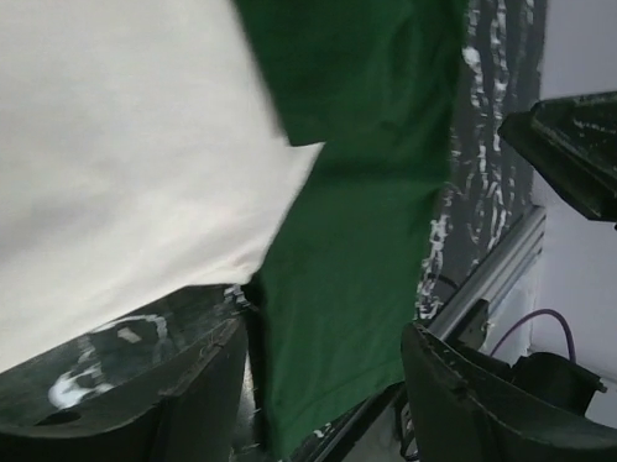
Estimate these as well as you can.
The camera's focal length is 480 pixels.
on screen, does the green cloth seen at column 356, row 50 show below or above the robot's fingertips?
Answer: The green cloth seen at column 356, row 50 appears above the robot's fingertips in the photo.
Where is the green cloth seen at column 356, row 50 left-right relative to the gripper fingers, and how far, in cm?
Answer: 1.6 centimetres right, approximately.
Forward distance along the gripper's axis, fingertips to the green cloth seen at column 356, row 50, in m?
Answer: 0.181 metres or so.
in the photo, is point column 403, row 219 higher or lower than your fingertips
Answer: In the photo, point column 403, row 219 appears higher than the fingertips.
